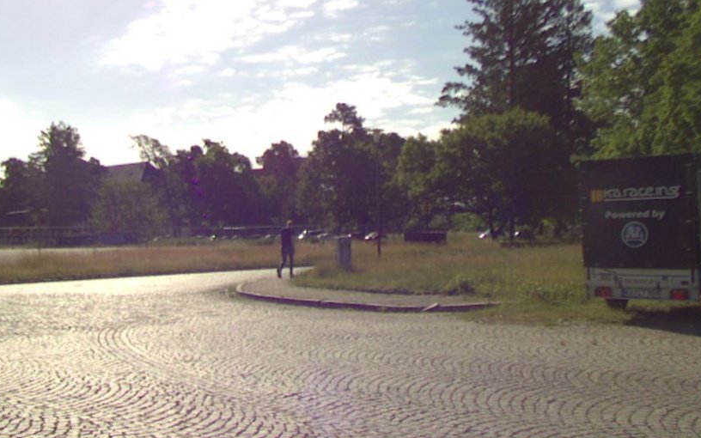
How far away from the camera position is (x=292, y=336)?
10994 millimetres

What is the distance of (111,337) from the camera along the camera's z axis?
11.4 metres

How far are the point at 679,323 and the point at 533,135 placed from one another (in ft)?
203

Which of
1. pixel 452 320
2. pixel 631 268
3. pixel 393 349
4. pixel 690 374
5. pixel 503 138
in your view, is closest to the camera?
pixel 690 374

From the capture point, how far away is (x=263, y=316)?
13.9m

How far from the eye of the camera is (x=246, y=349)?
9.85 metres

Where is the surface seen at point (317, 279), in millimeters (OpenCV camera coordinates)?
(-861, 1456, 21222)

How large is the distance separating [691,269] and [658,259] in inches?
17.6

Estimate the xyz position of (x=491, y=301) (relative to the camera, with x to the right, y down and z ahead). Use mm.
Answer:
(2351, 1387, 15334)

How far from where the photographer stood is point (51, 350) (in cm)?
990

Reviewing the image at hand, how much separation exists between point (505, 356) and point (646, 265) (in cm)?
479

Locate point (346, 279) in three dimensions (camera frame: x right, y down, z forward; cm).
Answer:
(-15, 135, 2003)

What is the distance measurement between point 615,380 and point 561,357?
1.20 m

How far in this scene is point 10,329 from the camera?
40.7 feet

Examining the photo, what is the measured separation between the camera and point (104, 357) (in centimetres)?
926

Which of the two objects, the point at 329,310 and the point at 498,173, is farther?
the point at 498,173

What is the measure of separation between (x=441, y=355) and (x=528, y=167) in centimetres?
6512

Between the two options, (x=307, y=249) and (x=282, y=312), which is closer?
(x=282, y=312)

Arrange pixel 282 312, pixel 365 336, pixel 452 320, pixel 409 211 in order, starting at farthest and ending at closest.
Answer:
pixel 409 211, pixel 282 312, pixel 452 320, pixel 365 336

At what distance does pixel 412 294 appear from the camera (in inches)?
670

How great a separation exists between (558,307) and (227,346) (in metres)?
5.91

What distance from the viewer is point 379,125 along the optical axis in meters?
33.8

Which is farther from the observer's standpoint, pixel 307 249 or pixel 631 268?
pixel 307 249
